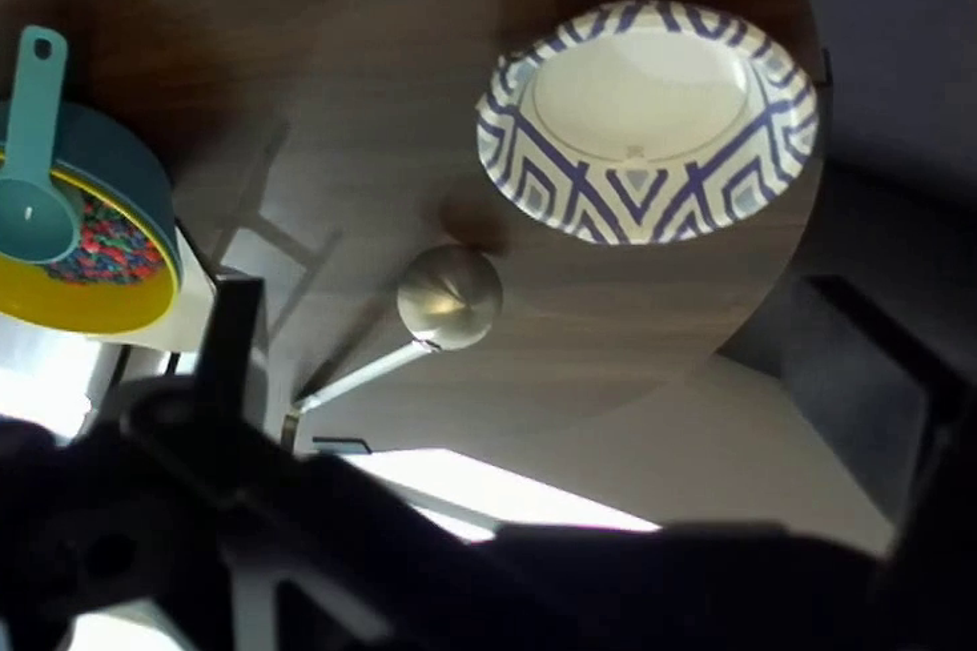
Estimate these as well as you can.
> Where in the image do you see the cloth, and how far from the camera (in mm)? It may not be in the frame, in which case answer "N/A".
N/A
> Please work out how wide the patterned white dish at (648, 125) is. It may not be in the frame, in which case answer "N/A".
152 mm.
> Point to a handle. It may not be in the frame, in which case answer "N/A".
(451, 296)
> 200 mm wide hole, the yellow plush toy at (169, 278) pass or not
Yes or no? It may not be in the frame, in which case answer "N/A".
N/A
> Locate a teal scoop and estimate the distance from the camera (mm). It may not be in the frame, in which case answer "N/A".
(35, 99), 473 mm
